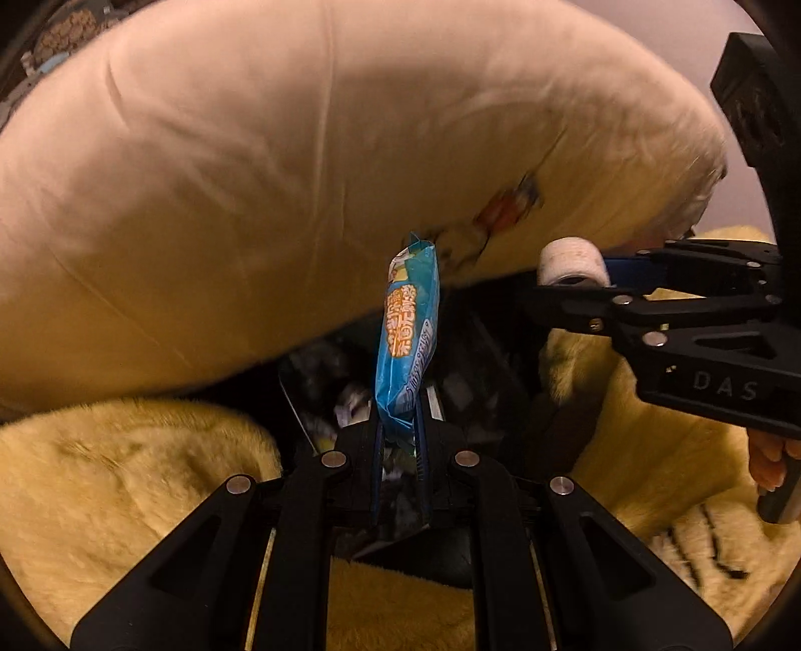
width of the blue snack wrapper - 19 millimetres
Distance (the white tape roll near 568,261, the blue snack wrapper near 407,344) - 78 millimetres
